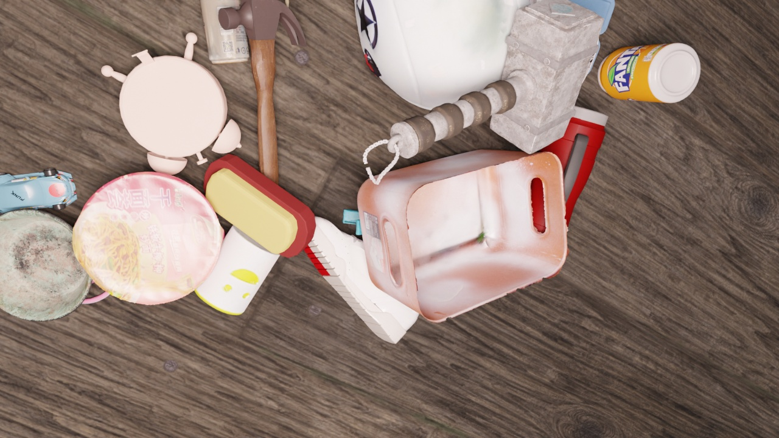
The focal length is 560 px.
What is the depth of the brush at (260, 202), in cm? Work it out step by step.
Edge pixels: (207, 168), (309, 243)
Actual size across the line of sight ≈ 17.4 cm
Size in pixels = √((309 - 207)² + (243 - 168)²) = 127 px
Depth = focal length · actual size / size in pixels = 560 · 17.4 / 127 = 76.7 cm
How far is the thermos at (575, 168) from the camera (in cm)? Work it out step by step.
Edge pixels: (586, 109), (539, 232)
Actual size across the line of sight ≈ 20.0 cm
Size in pixels = √((586 - 539)² + (232 - 109)²) = 132 px
Depth = focal length · actual size / size in pixels = 560 · 20.0 / 132 = 84.8 cm
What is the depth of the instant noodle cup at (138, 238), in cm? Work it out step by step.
Edge pixels: (72, 238), (223, 238)
Actual size across the line of sight ≈ 20.8 cm
Size in pixels = 223 - 72 = 151 px
Depth = focal length · actual size / size in pixels = 560 · 20.8 / 151 = 77.1 cm
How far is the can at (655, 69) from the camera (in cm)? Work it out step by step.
Edge pixels: (597, 73), (700, 73)
Actual size across the line of sight ≈ 15.0 cm
Size in pixels = 700 - 597 = 103 px
Depth = focal length · actual size / size in pixels = 560 · 15.0 / 103 = 81.6 cm
